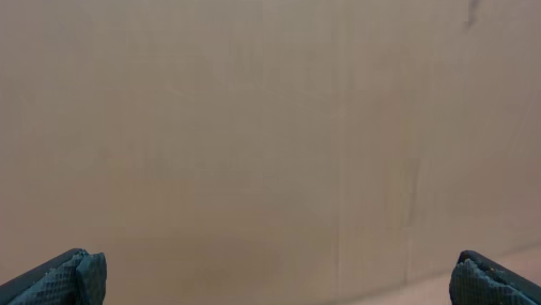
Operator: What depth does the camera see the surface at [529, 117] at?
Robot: 57.0 cm
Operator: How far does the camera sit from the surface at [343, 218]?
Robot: 58.8 cm
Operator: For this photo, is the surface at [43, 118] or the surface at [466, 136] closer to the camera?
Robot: the surface at [43, 118]
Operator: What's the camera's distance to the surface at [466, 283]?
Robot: 8.2 cm
